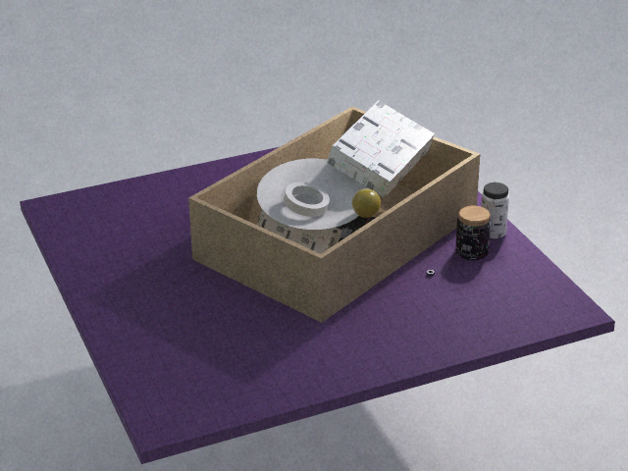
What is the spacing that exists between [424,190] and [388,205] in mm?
278

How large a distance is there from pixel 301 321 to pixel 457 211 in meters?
0.543

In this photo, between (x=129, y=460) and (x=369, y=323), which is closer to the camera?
(x=369, y=323)

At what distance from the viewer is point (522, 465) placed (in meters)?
3.658

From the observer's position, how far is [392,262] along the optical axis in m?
3.170

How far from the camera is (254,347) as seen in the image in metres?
2.948

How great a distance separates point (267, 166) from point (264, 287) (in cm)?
35.9

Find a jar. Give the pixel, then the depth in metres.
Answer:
(497,208), 3.254 metres

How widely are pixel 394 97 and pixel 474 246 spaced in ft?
7.830

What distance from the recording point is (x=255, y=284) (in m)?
3.123

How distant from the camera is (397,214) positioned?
10.224ft

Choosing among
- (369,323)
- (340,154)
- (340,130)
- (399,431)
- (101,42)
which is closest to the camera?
(369,323)

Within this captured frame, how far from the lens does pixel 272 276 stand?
3.070 meters

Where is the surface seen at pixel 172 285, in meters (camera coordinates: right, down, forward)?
(-0.327, 0.114, 3.154)

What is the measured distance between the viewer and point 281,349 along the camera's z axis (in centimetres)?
294.1

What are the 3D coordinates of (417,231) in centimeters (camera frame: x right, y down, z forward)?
(24.3, -1.0, 321.2)

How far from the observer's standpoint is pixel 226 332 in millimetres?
2997
